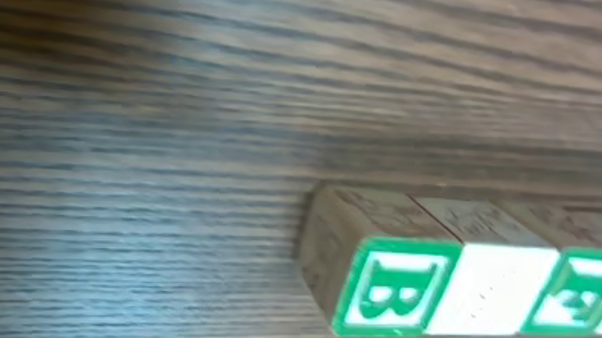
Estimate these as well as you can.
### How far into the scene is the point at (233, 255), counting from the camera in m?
About 0.144 m

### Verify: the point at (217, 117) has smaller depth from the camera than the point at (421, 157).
Yes

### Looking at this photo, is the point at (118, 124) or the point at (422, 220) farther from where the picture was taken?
The point at (422, 220)

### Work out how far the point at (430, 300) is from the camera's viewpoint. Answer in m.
About 0.134 m

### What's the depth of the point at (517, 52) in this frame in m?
About 0.148 m

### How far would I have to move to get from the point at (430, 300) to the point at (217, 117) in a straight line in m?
About 0.073 m

